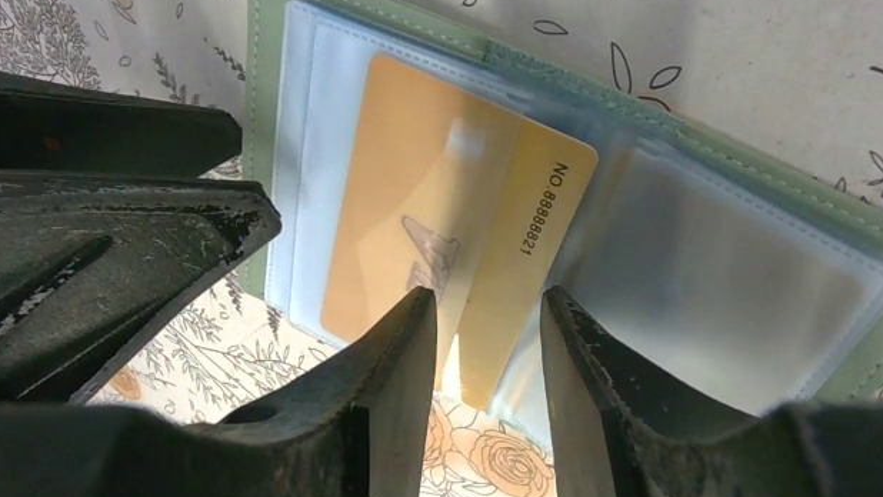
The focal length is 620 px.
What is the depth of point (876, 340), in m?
0.123
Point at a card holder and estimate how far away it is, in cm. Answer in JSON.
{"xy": [756, 279], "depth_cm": 12.5}
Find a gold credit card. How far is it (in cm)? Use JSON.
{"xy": [466, 176], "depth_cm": 14.0}
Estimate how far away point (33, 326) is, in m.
0.131
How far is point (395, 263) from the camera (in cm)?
16.0
